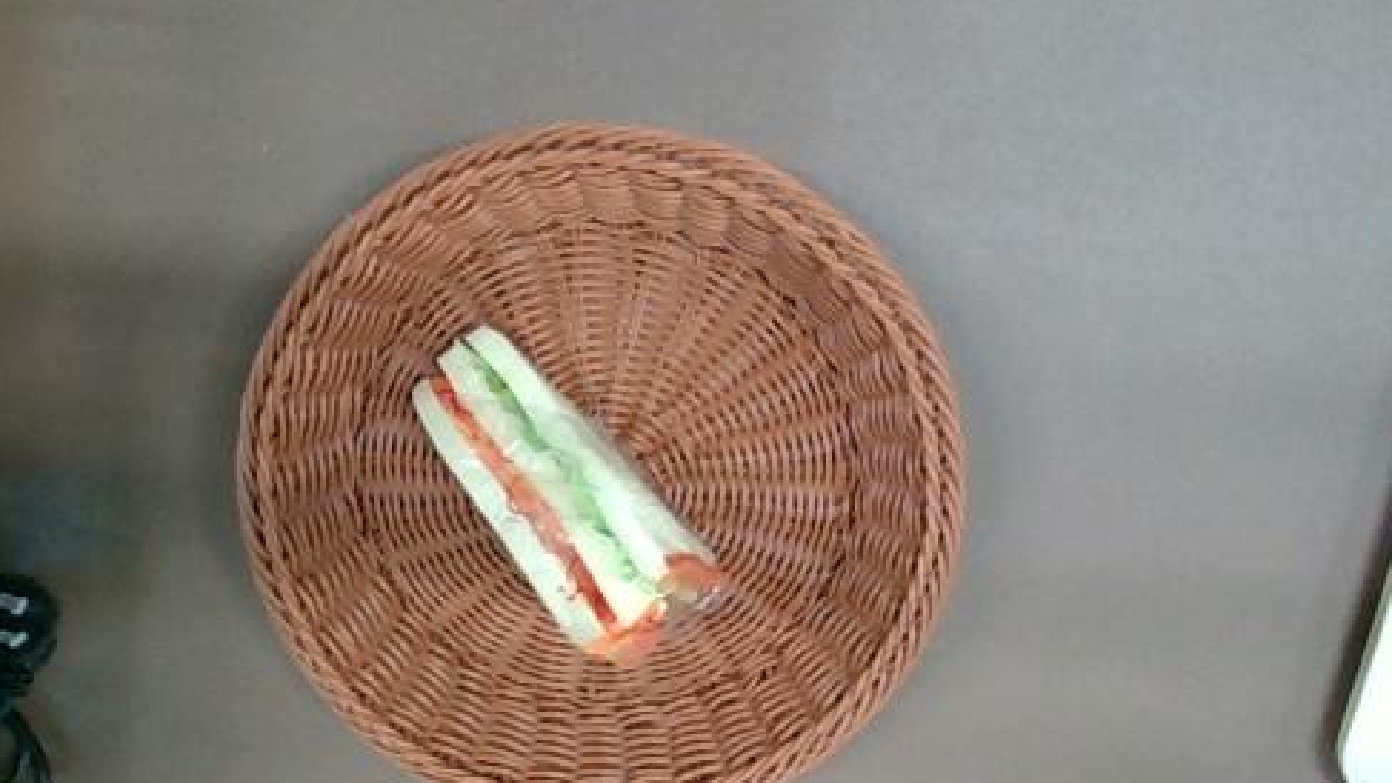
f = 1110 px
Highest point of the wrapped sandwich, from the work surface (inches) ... 5
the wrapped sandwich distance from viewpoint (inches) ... 16
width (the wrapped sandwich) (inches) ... 2
